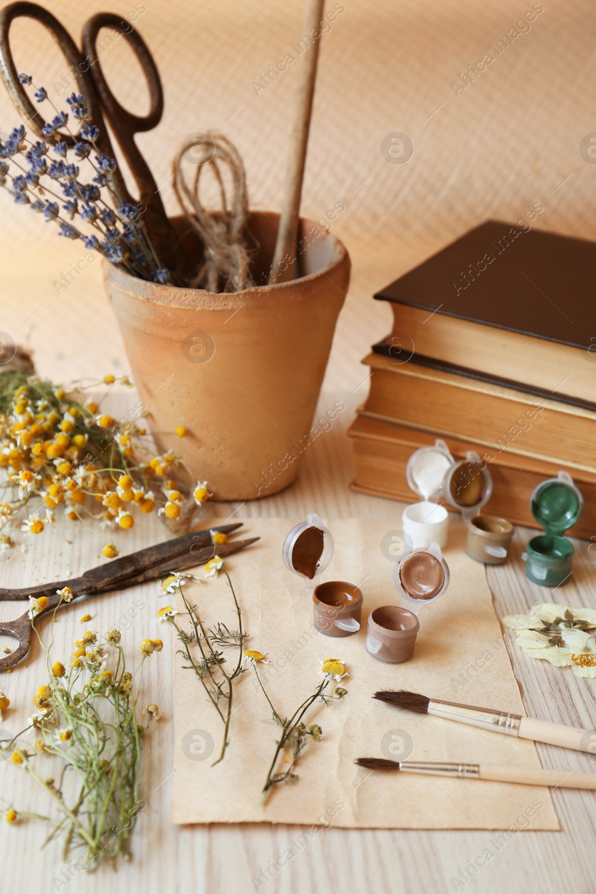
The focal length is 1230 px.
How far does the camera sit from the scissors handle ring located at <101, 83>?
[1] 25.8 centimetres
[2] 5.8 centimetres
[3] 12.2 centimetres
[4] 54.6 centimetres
[4] 54.6 centimetres
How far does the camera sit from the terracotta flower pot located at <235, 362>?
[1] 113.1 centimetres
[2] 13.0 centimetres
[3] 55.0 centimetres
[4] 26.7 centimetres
[3] 55.0 centimetres
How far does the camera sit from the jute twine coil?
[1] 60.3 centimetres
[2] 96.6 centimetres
[1] 60.3 centimetres
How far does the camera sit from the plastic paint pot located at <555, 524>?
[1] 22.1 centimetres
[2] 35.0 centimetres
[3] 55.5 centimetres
[3] 55.5 centimetres
